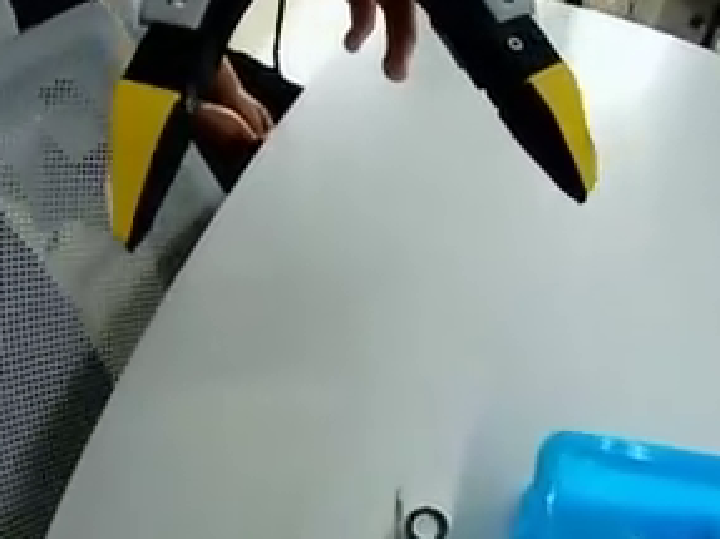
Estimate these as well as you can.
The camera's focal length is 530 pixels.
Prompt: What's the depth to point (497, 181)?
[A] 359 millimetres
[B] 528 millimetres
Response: [A]

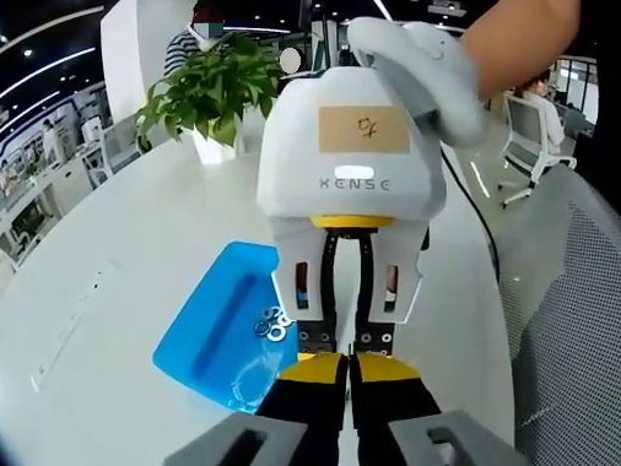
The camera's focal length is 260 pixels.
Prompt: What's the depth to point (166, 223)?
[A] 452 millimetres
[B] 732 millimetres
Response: [A]

